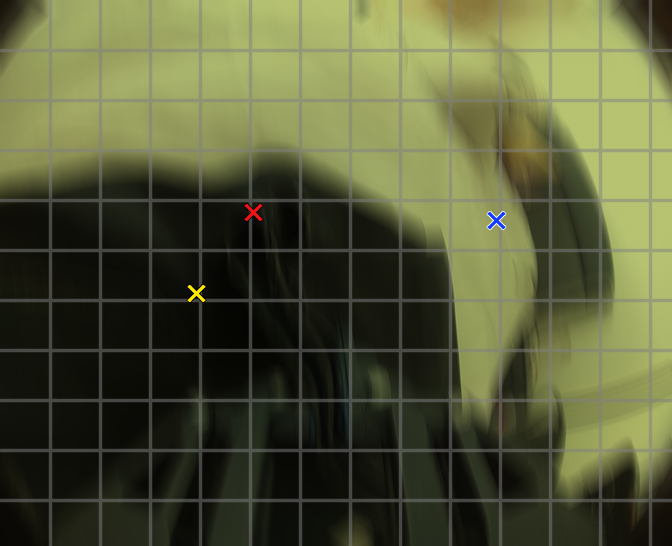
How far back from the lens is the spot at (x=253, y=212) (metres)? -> The estimated depth of the spot at (x=253, y=212) from the camera is 0.131 m.
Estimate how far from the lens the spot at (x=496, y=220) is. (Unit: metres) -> The range from the camera to the spot at (x=496, y=220) is 0.912 m.
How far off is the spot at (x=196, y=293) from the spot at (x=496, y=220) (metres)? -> The spot at (x=196, y=293) lies at a distance from the spot at (x=496, y=220) of about 1.114 m.
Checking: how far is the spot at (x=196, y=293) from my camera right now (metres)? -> The z-distance from the camera to the spot at (x=196, y=293) is 0.110 m.
